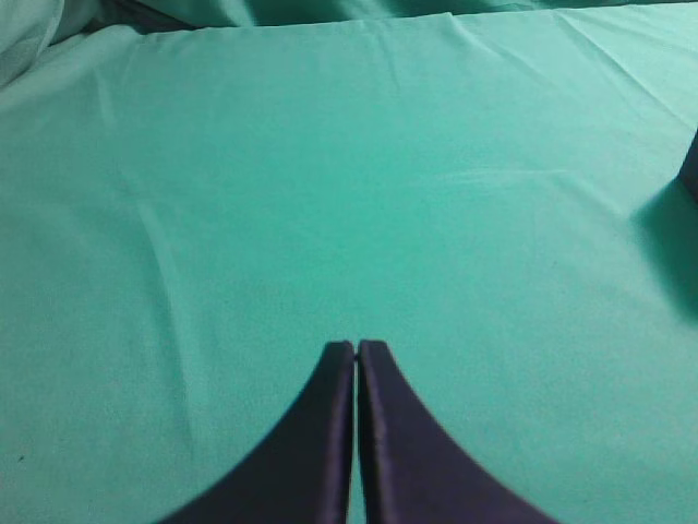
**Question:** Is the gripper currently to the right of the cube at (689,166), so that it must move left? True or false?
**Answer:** False.

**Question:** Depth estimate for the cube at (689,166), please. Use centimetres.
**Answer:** 37.0

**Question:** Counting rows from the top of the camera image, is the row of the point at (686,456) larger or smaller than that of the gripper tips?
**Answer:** Larger.

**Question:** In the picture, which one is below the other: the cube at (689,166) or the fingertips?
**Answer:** The fingertips.

